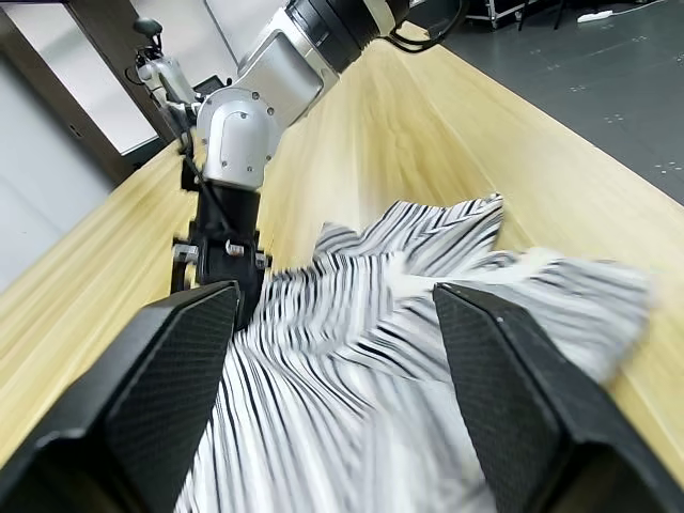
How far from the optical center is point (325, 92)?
268mm

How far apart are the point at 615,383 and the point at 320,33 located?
0.968ft

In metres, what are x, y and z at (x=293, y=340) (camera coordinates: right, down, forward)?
(-0.044, 0.056, 0.271)

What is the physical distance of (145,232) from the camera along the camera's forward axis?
64.7cm

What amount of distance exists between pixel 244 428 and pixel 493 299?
0.210 m

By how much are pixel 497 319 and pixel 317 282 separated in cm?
25.1

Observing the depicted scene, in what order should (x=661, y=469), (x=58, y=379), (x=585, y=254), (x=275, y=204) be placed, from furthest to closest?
1. (x=275, y=204)
2. (x=58, y=379)
3. (x=585, y=254)
4. (x=661, y=469)

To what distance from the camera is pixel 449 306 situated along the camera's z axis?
92 millimetres

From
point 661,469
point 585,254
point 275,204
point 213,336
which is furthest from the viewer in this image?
point 275,204

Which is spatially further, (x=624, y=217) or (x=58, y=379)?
(x=58, y=379)

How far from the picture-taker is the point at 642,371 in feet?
0.537

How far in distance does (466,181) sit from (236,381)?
0.297 m

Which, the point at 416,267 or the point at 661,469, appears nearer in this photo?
the point at 661,469

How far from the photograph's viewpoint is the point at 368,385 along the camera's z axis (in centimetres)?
21.1

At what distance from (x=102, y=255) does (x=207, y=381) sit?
71.9cm

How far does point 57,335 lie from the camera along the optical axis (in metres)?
0.456

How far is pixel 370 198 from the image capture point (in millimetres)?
399

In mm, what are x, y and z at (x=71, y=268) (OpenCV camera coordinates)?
(-558, -11, 657)

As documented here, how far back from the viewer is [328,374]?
229 millimetres

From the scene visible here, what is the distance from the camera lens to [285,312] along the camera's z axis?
0.301 meters

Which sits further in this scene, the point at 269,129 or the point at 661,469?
the point at 269,129

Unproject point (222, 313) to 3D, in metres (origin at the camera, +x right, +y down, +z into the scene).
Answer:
(-0.035, 0.011, 0.092)

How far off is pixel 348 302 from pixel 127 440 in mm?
227
